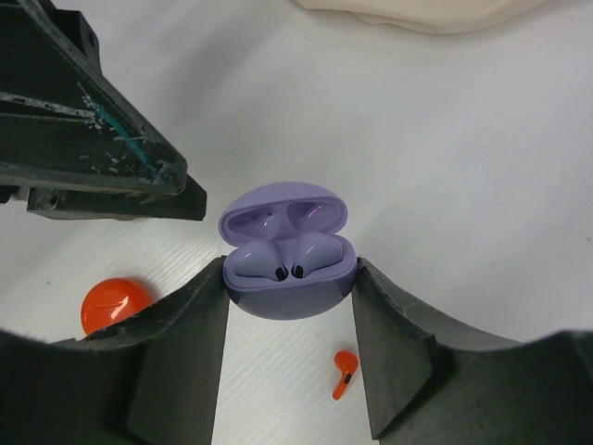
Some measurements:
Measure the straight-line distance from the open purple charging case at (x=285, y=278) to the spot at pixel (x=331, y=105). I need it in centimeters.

18.5

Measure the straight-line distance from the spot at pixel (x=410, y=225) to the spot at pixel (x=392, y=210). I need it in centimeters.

1.7

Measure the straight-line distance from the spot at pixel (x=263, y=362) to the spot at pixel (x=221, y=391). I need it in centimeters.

3.6

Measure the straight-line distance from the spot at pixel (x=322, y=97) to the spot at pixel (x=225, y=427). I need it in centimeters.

24.7

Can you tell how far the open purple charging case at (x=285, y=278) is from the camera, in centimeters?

12.4

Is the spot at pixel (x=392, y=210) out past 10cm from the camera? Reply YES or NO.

YES

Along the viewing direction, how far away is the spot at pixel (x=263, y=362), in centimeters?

25.1

